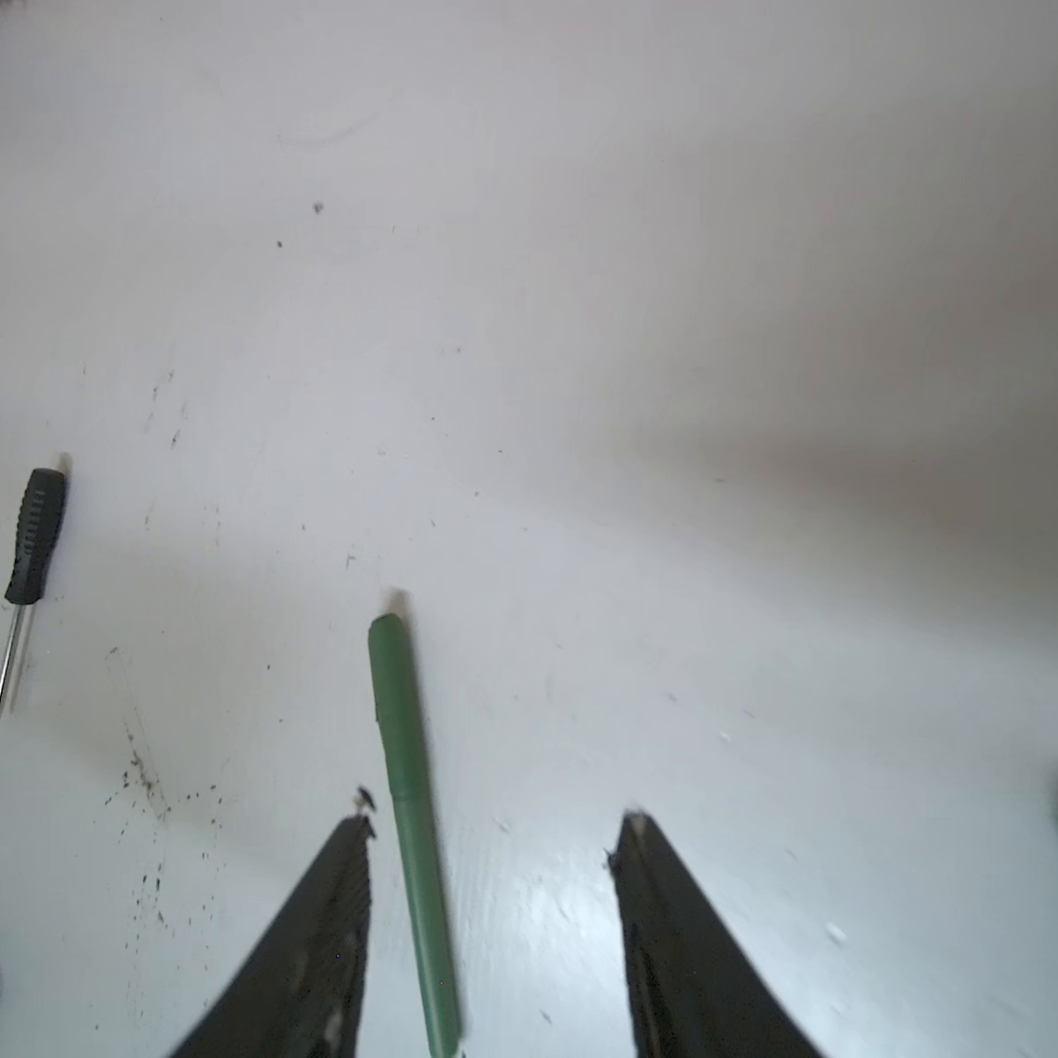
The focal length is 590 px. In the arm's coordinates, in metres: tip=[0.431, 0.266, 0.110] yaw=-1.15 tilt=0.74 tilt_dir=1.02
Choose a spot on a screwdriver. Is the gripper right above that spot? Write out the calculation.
Screwdriver: pixel (47, 482)
Spot straight below the gripper: (634, 729)
Gap right in the image ≈ -0.321 m
Gap up in the image ≈ 0.096 m
Image right, in the arm's axes = (cos(yaw), sin(yaw)) = (cos(-1.15), sin(-1.15)) = (0.408, -0.913)
Image up, in the arm's axes = (-sin(yaw), cos(yaw)) = (0.913, 0.408)
Move = gap right × image right + gap up × image up = -0.321 × (0.408, -0.913) + 0.096 × (0.913, 0.408) = (-0.043, 0.332) m
Target = tip + move = (0.431, 0.266) + (-0.043, 0.332) = (0.388, 0.598) m
Distance to move = √((-0.043)² + 0.332²) = 0.335 m
Lined up (within 0.02 m)? 0.335 ≥ 0.02, so no
